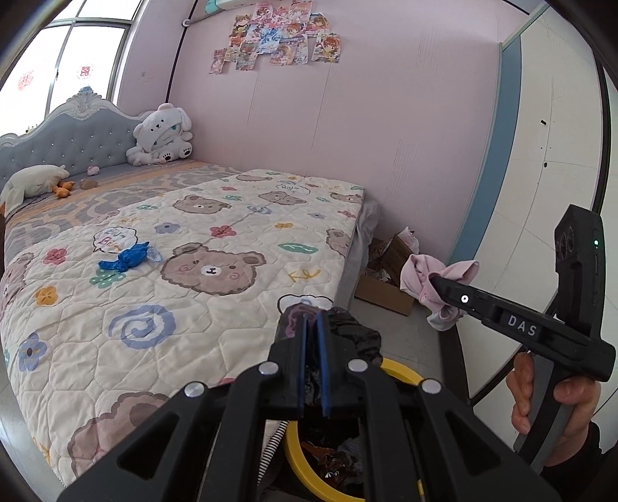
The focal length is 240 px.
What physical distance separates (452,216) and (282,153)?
4.460 feet

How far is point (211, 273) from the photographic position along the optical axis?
1.564ft

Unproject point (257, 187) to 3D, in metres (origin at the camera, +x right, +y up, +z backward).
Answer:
(-0.296, 0.431, -1.281)

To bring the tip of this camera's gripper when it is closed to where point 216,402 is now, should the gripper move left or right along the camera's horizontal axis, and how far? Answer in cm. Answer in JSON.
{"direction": "left", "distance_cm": 3.0}

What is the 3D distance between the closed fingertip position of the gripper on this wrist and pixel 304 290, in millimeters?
366

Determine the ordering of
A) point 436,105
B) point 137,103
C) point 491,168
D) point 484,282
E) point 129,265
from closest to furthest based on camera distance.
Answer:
point 129,265 < point 484,282 < point 491,168 < point 436,105 < point 137,103

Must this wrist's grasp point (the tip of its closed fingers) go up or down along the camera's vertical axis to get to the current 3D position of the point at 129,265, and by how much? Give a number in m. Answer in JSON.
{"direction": "up", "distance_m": 0.028}

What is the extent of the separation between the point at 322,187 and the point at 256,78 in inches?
45.28

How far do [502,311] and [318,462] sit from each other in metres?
0.46

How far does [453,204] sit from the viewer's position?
1.42 meters

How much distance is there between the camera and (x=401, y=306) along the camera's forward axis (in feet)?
4.70

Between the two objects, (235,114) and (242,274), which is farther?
(235,114)

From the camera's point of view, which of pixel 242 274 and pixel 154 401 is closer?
pixel 154 401

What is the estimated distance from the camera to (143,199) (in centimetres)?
88.6

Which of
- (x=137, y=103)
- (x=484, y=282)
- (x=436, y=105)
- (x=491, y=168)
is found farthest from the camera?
(x=137, y=103)

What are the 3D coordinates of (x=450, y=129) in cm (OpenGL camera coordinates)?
(96.0, 90.7, -121.0)

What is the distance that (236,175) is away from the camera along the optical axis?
1.49 m

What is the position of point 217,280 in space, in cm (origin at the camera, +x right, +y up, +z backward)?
(-18.9, -3.5, -46.4)

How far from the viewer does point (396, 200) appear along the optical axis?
156.8 centimetres

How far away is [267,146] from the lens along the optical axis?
5.687 ft

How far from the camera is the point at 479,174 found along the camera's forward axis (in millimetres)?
1249

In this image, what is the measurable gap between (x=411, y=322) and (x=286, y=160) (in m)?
1.48

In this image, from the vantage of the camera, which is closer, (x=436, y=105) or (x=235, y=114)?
(x=436, y=105)

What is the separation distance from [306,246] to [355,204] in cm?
71.1

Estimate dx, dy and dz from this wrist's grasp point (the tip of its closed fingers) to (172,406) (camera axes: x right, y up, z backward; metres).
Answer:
(-0.041, -0.008, 0.078)

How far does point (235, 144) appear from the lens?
5.937 ft

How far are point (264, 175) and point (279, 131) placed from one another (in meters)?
0.43
